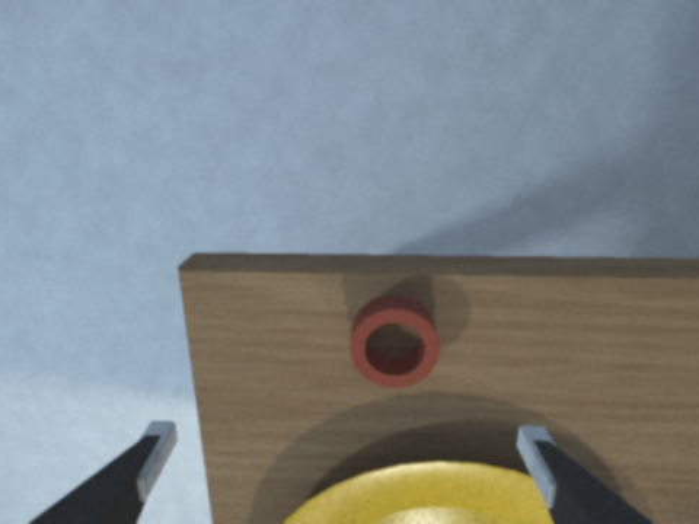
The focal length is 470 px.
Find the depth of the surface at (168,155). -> Roughly 114.8 cm from the viewpoint.
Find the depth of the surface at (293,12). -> Roughly 103.0 cm from the viewpoint.
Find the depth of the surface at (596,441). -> Roughly 28.4 cm from the viewpoint.
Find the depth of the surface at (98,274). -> Roughly 126.5 cm from the viewpoint.
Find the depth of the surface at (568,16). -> Roughly 100.6 cm from the viewpoint.
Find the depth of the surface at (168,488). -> Roughly 150.5 cm from the viewpoint.
